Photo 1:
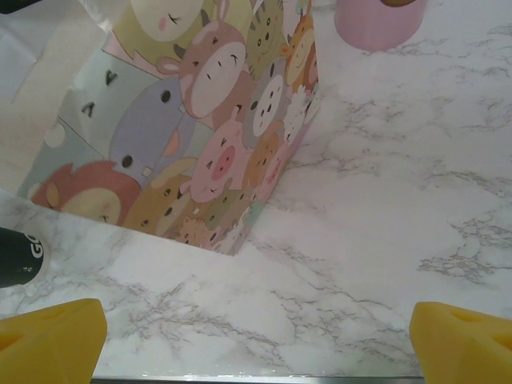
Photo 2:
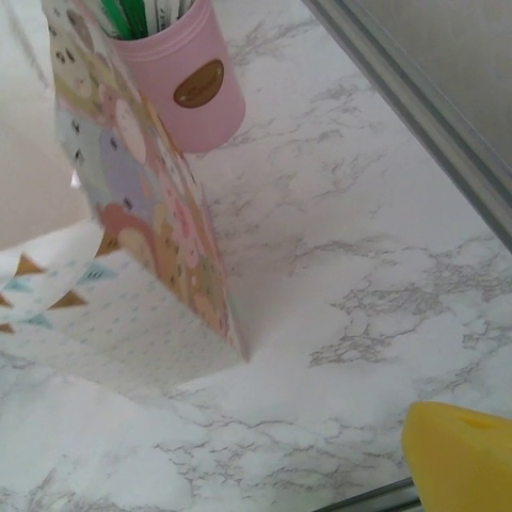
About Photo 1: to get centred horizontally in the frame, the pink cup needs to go left.
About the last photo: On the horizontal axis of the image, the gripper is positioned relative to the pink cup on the right.
